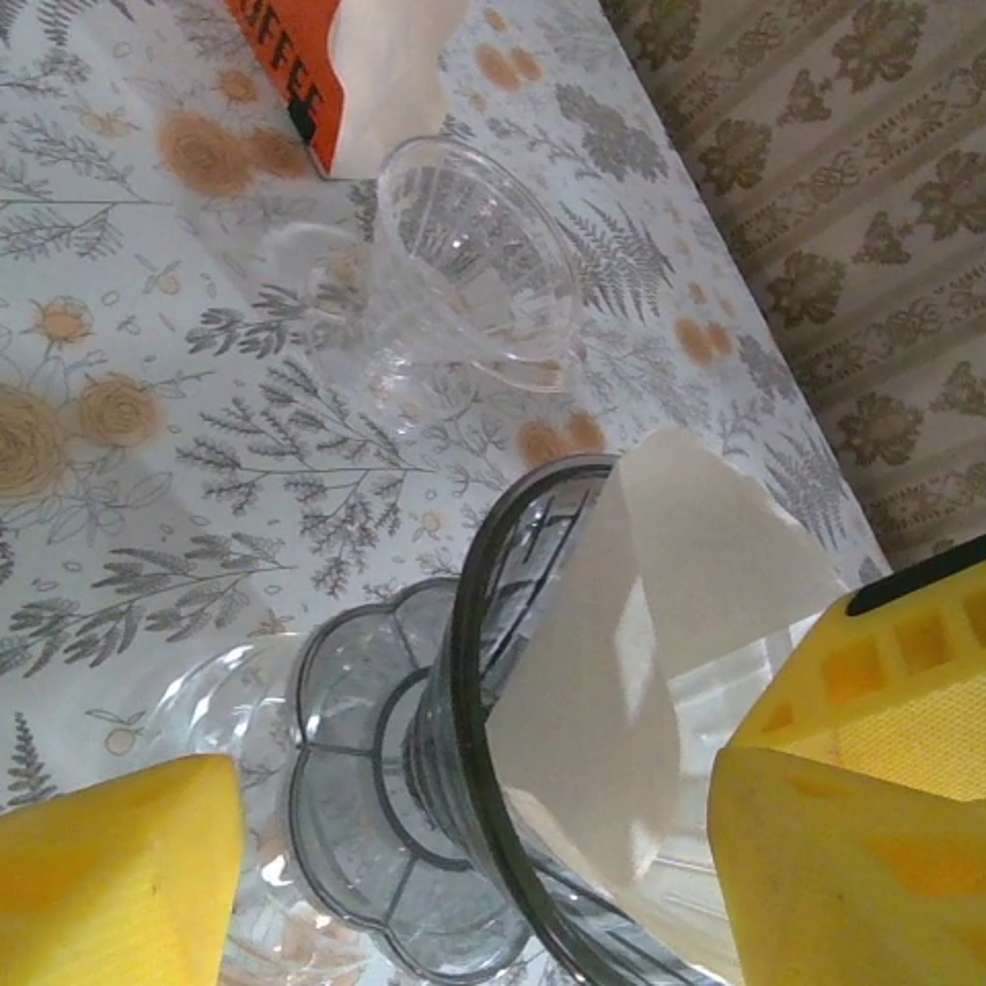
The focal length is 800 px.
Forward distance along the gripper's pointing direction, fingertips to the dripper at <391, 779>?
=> The remaining forward travel before the fingers are even with the dripper at <391, 779> is 71 mm.
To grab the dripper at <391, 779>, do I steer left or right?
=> The side of the gripper that the dripper at <391, 779> is on is the left.
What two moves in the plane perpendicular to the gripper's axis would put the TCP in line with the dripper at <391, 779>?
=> In gripper coordinates, pointing the fingers straight at the dripper at <391, 779> calls for a shift of 19 mm to the left and 71 mm down.
